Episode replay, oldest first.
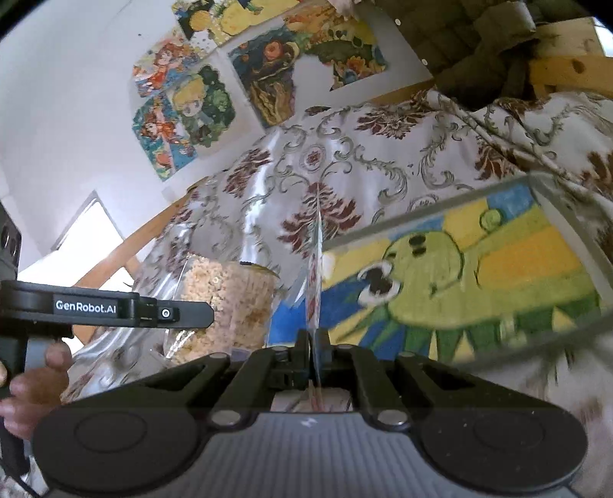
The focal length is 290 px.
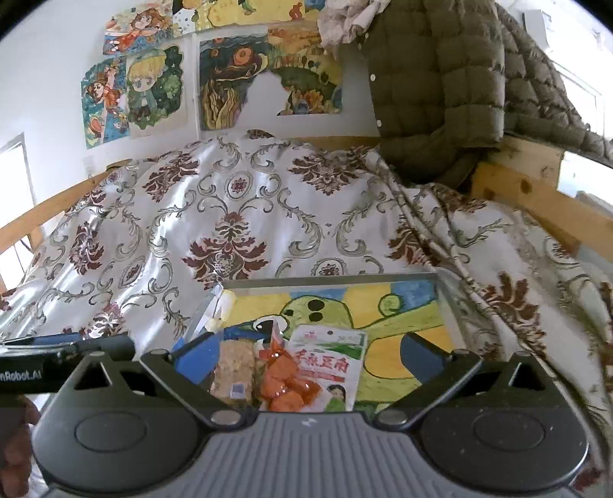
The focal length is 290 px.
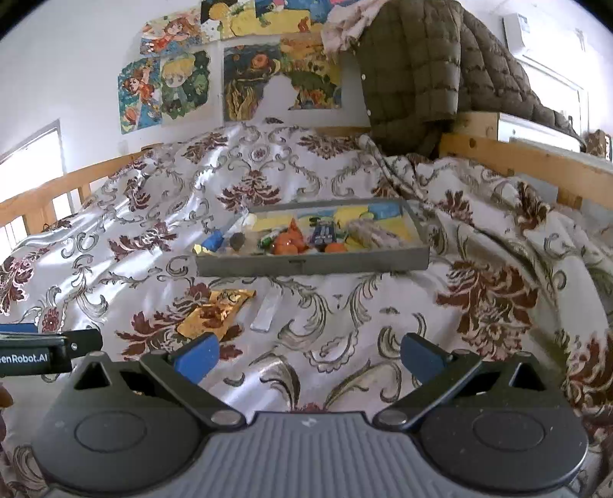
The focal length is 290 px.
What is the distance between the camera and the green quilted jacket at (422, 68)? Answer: 61.4 centimeters.
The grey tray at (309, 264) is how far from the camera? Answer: The grey tray at (309, 264) sits about 38.7 centimeters away.
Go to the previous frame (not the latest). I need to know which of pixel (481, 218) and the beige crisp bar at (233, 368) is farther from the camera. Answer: I think pixel (481, 218).
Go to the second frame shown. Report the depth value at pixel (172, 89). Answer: Roughly 81.1 centimeters.
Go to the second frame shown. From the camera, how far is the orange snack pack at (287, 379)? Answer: Looks like 27.5 centimeters.
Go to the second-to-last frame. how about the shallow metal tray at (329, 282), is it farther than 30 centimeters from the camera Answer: yes
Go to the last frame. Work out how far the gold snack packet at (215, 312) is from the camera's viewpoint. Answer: The gold snack packet at (215, 312) sits about 32.8 centimeters away.
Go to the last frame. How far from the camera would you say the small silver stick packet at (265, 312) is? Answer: Roughly 33.7 centimeters from the viewpoint.
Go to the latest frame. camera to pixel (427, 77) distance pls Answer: I'd say 60.6 centimeters.
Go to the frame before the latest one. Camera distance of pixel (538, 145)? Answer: I'd say 35.7 centimeters.
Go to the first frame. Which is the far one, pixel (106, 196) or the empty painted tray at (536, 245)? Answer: Pixel (106, 196) is farther.
